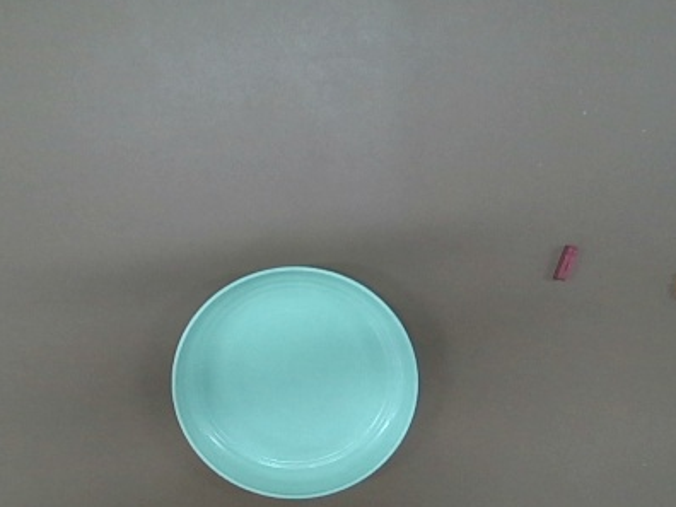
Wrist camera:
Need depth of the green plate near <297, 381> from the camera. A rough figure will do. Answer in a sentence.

It's 544 mm away.

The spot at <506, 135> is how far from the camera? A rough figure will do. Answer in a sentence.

That's 532 mm.

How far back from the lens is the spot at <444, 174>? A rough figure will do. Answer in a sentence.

I'd estimate 533 mm.

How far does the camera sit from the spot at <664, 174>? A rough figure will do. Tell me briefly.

About 547 mm.

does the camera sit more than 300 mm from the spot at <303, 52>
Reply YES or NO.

YES.

